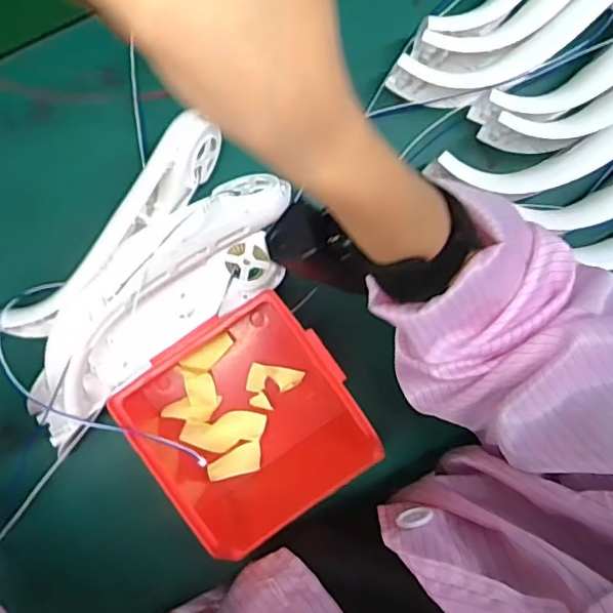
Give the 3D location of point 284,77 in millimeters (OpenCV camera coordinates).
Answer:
(-6, -66, 176)

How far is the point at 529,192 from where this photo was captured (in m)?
0.44

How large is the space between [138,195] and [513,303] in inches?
8.95

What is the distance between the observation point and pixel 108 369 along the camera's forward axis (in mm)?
383

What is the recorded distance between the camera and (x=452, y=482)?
0.38m

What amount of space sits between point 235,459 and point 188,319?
109mm

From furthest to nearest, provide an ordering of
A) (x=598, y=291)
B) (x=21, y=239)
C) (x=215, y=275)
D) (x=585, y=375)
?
(x=21, y=239) → (x=215, y=275) → (x=598, y=291) → (x=585, y=375)

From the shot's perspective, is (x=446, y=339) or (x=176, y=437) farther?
(x=176, y=437)

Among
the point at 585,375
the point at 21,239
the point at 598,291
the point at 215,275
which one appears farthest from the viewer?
the point at 21,239

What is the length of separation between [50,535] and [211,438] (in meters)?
0.13

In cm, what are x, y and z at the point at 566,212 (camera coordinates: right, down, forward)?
(18.7, -6.8, 43.7)

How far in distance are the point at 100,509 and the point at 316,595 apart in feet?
0.65

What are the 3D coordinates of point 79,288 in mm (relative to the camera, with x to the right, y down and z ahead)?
(-139, -11, 371)

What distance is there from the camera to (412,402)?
38.3 cm

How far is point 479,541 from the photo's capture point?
0.30m

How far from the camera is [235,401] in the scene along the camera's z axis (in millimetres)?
423

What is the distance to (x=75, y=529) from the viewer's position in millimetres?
428

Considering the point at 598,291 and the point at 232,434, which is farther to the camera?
the point at 232,434

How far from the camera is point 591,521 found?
0.870ft

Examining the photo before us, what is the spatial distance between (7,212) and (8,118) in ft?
0.21

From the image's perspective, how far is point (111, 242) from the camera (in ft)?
1.22

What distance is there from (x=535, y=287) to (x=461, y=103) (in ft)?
0.59

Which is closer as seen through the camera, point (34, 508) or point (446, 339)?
point (446, 339)
